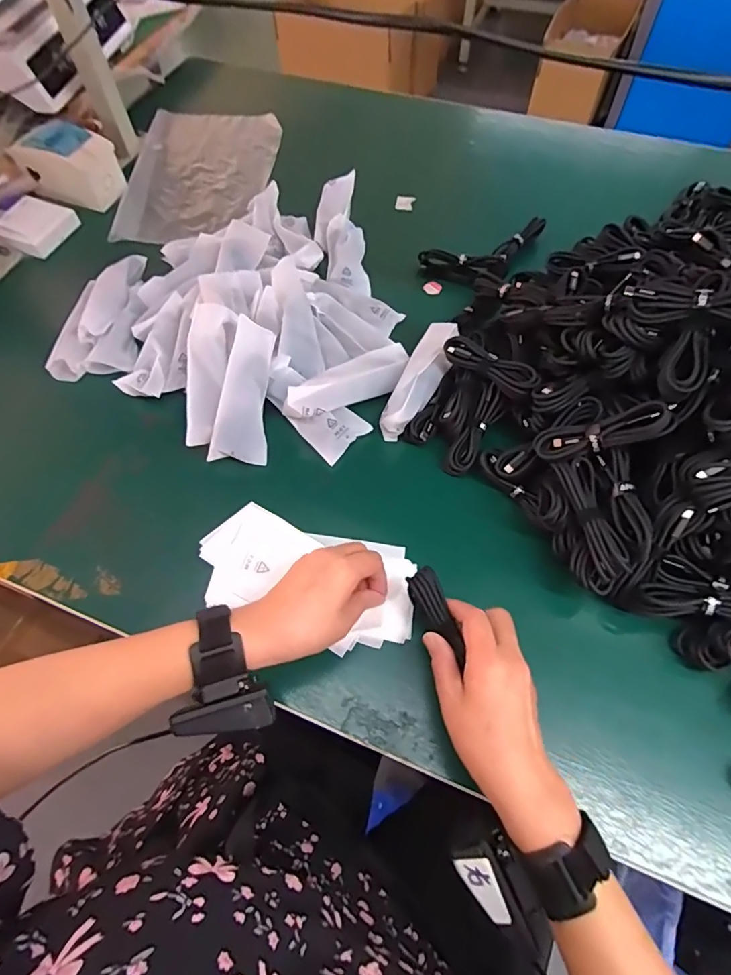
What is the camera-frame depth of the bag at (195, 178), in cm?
76.9
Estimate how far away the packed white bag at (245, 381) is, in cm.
51.5
